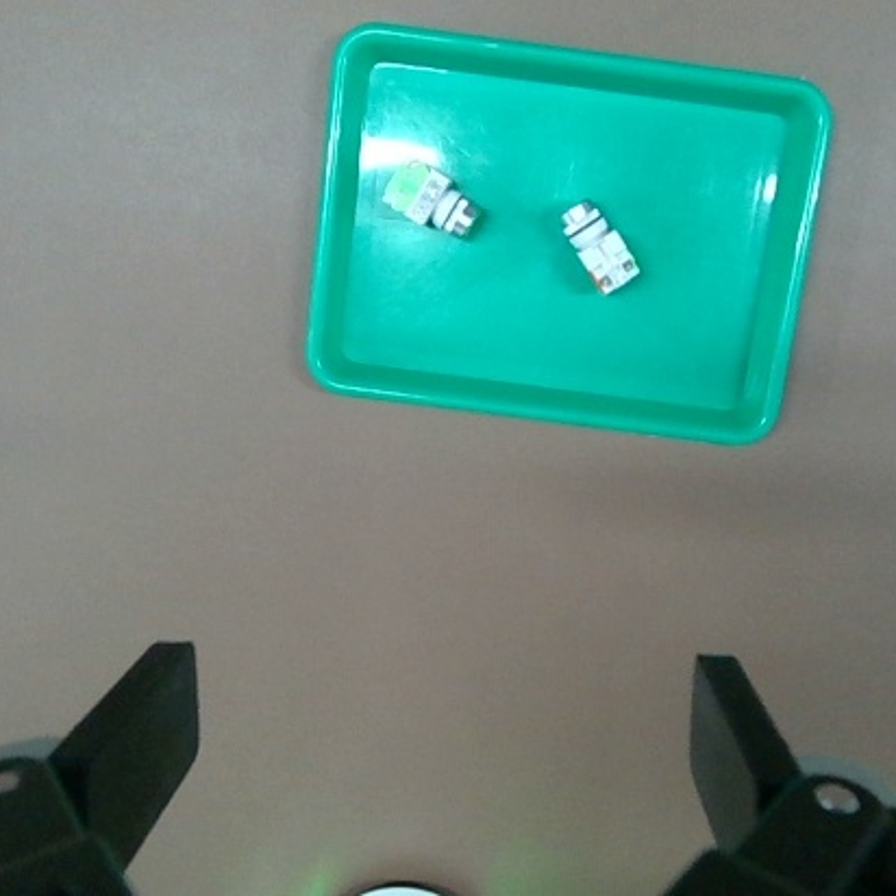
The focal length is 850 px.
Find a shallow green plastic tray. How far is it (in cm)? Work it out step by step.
Position in the image: (701, 157)
Endpoints: (322, 203), (803, 266)
Apparent size = √((803 - 322)² + (266 - 203)²) = 485 px
Physical size ≈ 33.5 cm
Depth = focal length × physical size / apparent size = 850 × 33.5 / 485 = 58.7 cm
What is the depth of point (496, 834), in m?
0.688
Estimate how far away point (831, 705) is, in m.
0.664
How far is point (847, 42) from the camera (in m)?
0.577
